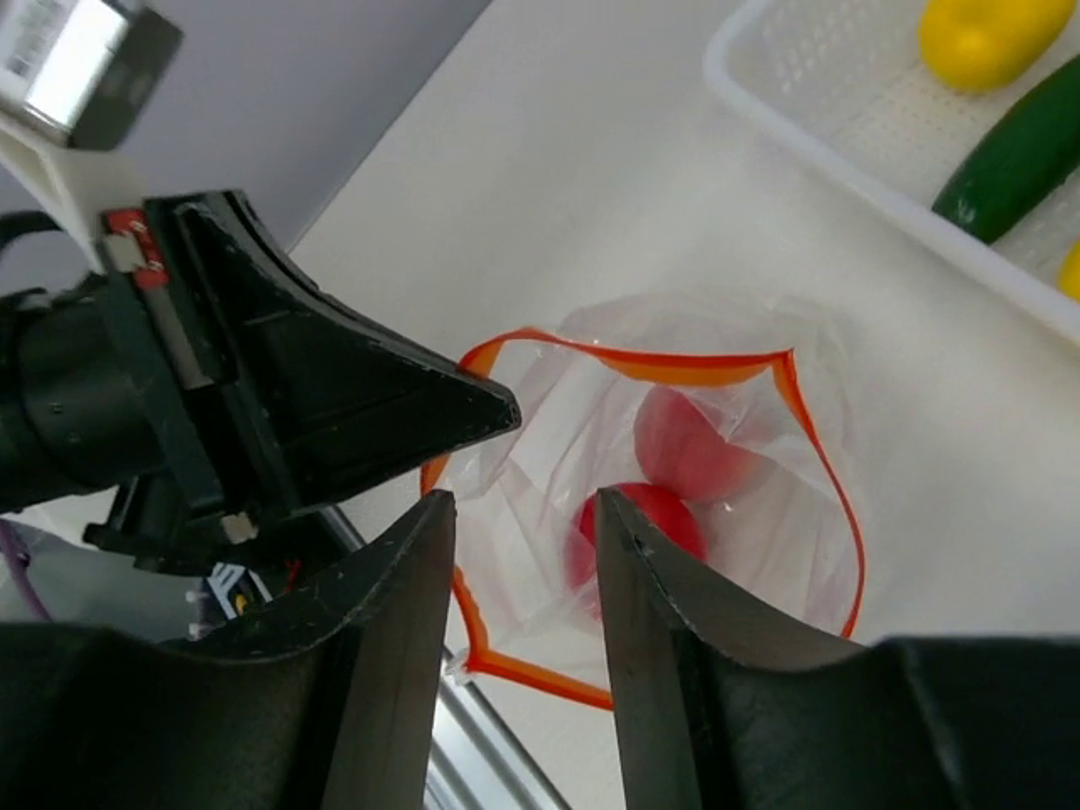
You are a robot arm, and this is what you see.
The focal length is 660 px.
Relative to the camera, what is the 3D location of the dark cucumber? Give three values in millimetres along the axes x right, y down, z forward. (256, -135, 341)
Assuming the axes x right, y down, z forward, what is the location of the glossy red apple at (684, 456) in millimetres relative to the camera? (80, 25, 366)
